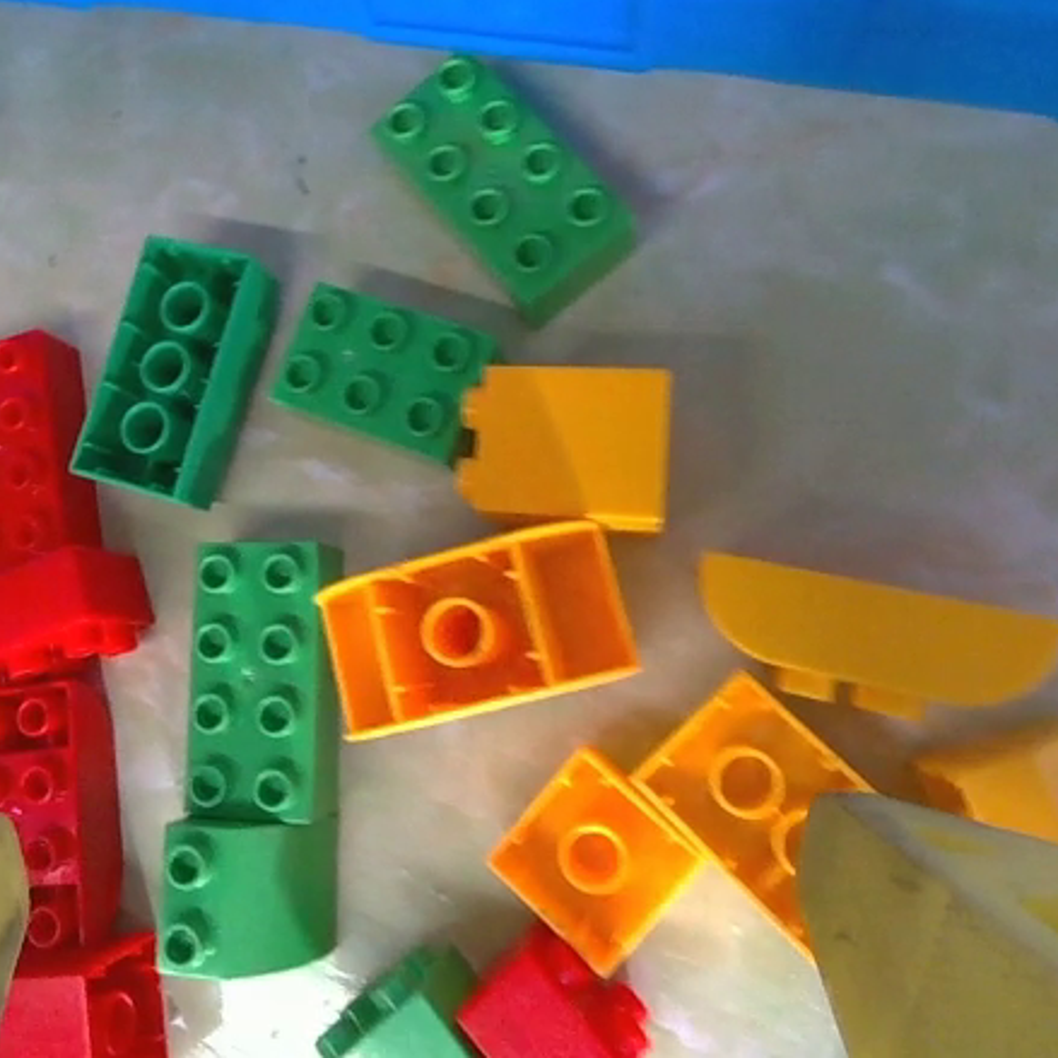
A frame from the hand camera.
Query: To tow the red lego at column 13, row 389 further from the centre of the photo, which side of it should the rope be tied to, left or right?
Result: left
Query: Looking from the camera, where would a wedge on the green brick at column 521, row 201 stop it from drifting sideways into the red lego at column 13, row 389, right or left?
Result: left
